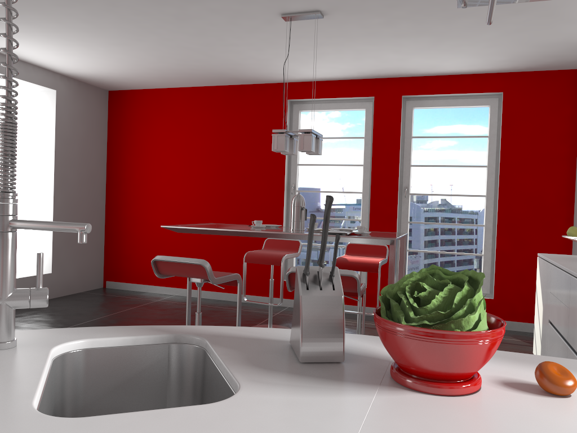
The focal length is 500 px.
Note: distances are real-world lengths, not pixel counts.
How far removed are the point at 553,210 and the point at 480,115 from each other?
47.3 inches

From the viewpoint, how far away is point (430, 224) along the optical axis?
5.41 m

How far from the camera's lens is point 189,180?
20.4 feet

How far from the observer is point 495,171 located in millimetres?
5188

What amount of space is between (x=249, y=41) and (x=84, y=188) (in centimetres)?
312

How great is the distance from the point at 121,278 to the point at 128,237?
55cm

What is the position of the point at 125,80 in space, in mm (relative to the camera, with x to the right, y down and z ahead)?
(-1951, -1626, 5996)

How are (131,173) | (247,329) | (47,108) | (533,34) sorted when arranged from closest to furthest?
1. (247,329)
2. (533,34)
3. (47,108)
4. (131,173)

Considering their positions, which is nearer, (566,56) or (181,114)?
(566,56)

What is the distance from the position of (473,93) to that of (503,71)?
0.34 meters

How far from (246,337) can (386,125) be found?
4615 millimetres

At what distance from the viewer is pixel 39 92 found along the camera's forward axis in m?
5.81

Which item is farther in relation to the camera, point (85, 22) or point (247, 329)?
point (85, 22)

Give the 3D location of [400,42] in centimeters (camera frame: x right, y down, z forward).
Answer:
(95, -148, 424)

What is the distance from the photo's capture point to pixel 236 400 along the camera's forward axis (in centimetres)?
78

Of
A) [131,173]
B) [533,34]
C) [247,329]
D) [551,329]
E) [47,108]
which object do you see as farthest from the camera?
[131,173]

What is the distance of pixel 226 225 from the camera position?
4116 mm

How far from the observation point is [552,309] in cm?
323

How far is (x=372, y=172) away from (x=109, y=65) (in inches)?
120

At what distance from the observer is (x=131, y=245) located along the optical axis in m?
6.49

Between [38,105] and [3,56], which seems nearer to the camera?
[3,56]

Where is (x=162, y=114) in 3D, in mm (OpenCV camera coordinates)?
(-1592, -1286, 6318)

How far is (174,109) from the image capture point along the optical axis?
626 cm
